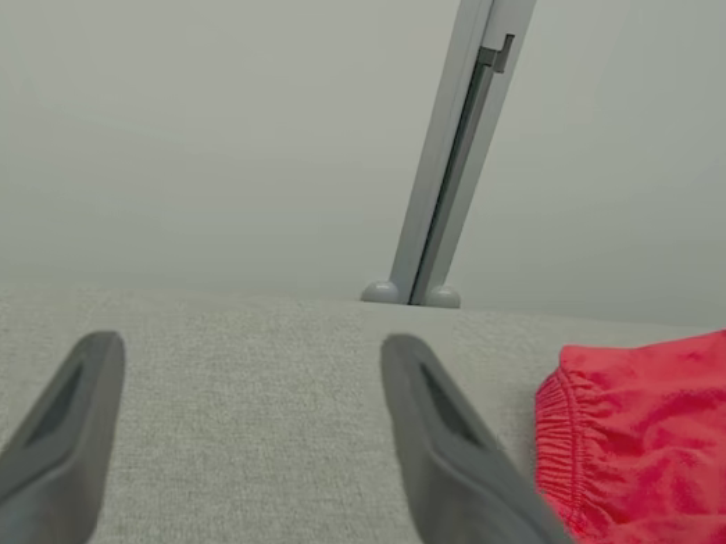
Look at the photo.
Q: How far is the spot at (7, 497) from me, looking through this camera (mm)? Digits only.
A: 68
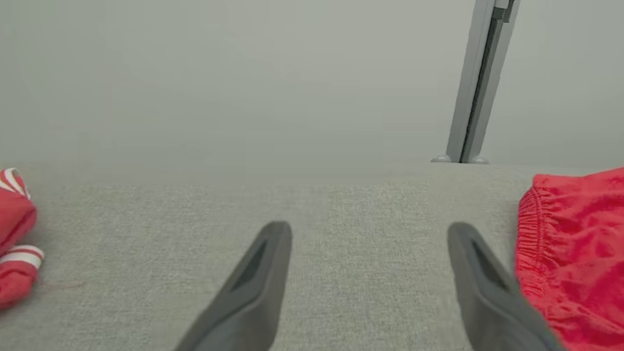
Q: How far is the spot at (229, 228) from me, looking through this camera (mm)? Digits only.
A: 305
